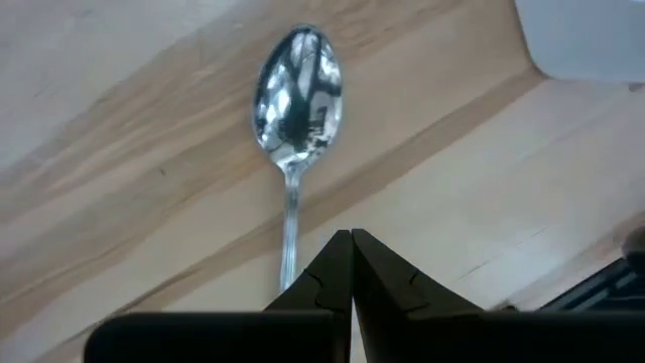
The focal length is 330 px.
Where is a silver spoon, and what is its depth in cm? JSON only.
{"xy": [297, 93], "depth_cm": 13.6}
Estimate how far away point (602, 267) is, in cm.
21.5
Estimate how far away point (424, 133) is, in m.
0.17
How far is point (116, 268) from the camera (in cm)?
15.9
